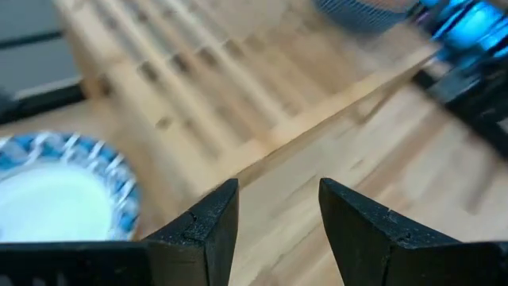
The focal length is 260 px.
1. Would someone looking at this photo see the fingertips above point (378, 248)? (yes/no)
Yes.
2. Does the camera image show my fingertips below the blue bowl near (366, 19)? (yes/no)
Yes.
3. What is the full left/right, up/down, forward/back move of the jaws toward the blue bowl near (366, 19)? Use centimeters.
10.3 cm right; 8.8 cm up; 19.6 cm forward.
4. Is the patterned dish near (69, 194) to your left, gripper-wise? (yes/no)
Yes.
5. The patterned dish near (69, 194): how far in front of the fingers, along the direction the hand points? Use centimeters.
14.6 cm.
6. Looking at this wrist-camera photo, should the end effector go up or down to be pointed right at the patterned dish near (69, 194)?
Down.
